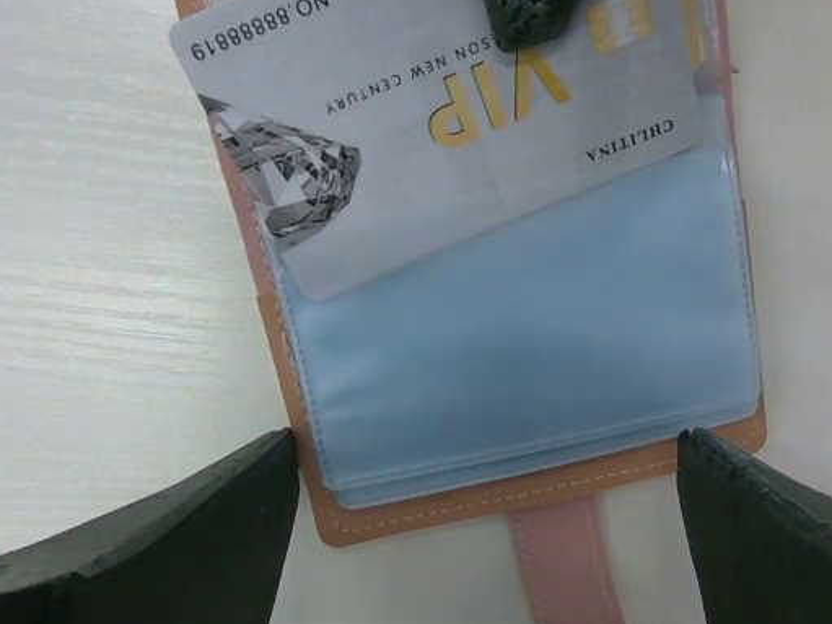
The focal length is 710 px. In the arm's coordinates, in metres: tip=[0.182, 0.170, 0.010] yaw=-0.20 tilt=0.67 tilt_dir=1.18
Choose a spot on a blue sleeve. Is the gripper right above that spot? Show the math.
Blue sleeve: at (538, 344)
Going straight down, the gripper lands at: (484, 441)
Error right in the image ~ 0.011 m
Error up in the image ~ 0.022 m
Image right, in the arm's axes = (cos(yaw), sin(yaw)) = (cos(-0.20), sin(-0.20)) = (0.980, -0.199)
Image up, in the arm's axes = (-sin(yaw), cos(yaw)) = (0.199, 0.980)
Move = error right * image right + error up * image up = 0.011 * (0.980, -0.199) + 0.022 * (0.199, 0.980) = (0.015, 0.019) m
New position = tip + move = (0.182, 0.170) + (0.015, 0.019) = (0.197, 0.189) m
Length of the move = sqrt(0.015**2 + 0.019**2) = 0.024 m
Lined up (within 0.02 m)? 0.024 >= 0.02, so no
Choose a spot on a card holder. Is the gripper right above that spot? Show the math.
Card holder: at (521, 391)
Going straight down, the gripper lands at: (484, 441)
Error right in the image ~ 0.008 m
Error up in the image ~ 0.011 m
Image right, in the arm's axes = (cos(yaw), sin(yaw)) = (cos(-0.20), sin(-0.20)) = (0.980, -0.199)
Image up, in the arm's axes = (-sin(yaw), cos(yaw)) = (0.199, 0.980)
Move = error right * image right + error up * image up = 0.008 * (0.980, -0.199) + 0.011 * (0.199, 0.980) = (0.010, 0.009) m
New position = tip + move = (0.182, 0.170) + (0.010, 0.009) = (0.192, 0.179) m
Length of the move = sqrt(0.010**2 + 0.009**2) = 0.013 m
Lined up (within 0.02 m)? 0.013 < 0.02, so yes
